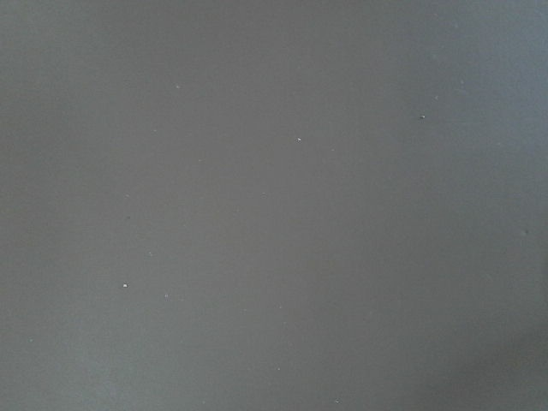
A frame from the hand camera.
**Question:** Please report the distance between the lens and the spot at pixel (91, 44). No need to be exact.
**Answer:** Looks like 0.34 m.

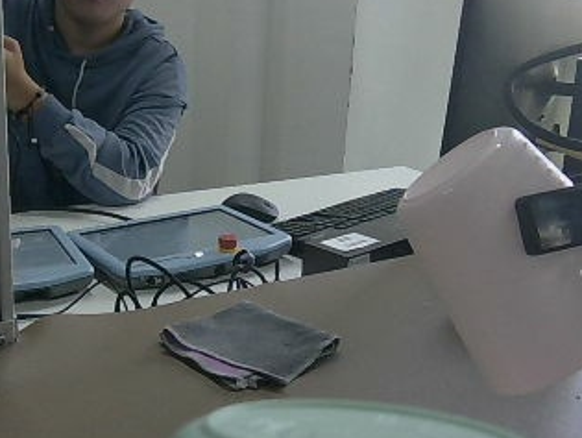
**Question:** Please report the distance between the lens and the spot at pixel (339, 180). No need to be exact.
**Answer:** Looks like 1.81 m.

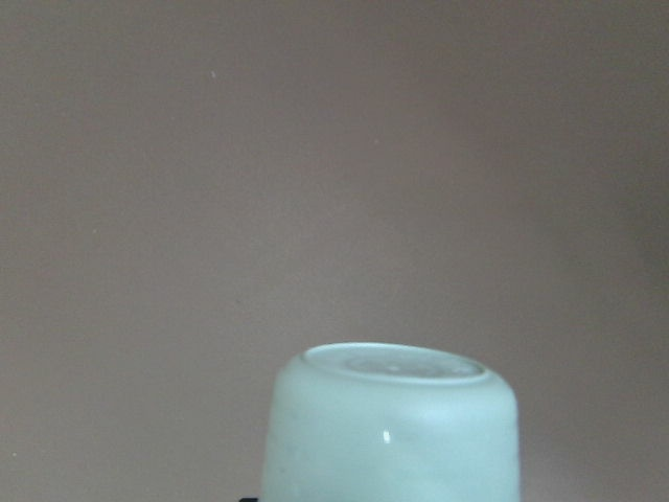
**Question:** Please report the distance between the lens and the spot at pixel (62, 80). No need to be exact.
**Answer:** Looks like 0.19 m.

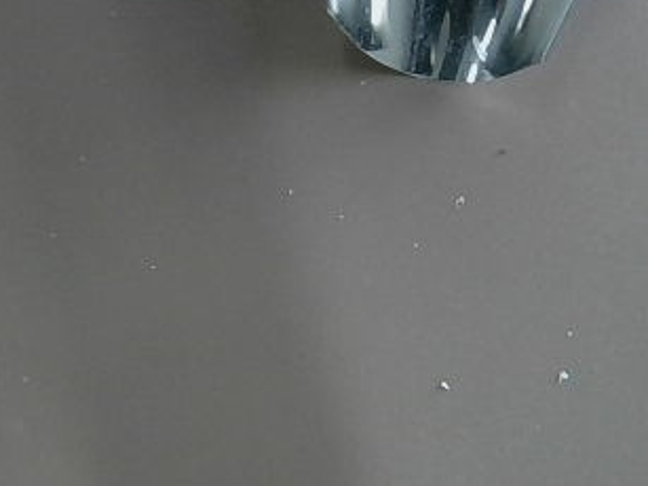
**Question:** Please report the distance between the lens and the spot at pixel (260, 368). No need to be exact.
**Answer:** Looks like 0.34 m.

